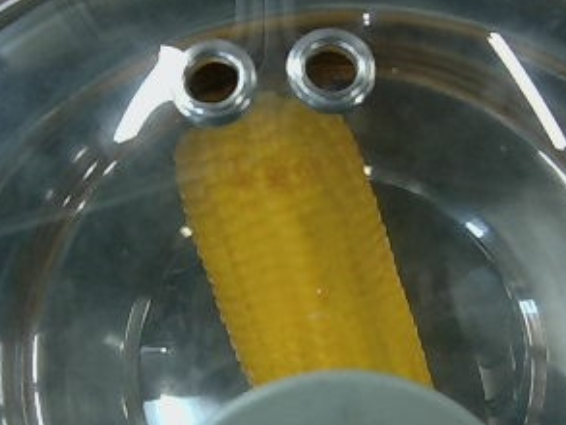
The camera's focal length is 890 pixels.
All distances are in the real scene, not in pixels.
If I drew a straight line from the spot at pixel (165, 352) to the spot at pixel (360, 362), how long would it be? 3.3 inches
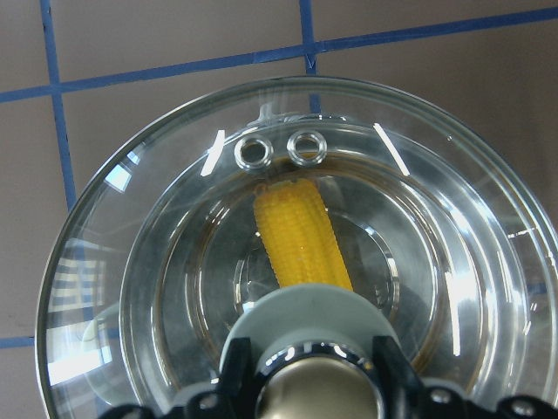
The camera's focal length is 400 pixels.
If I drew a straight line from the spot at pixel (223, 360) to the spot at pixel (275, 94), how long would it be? 5.1 inches
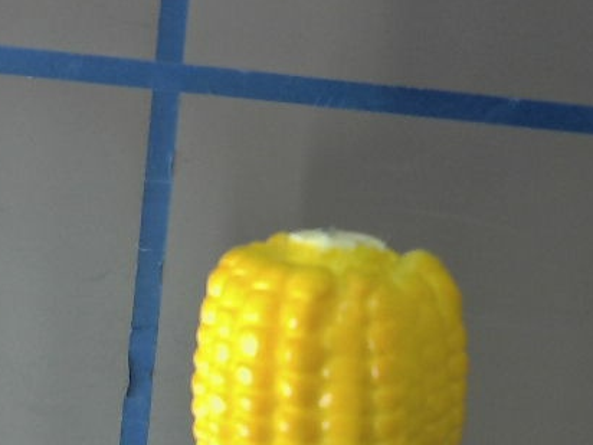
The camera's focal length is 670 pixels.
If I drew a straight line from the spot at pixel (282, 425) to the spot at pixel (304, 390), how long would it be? 0.3 inches
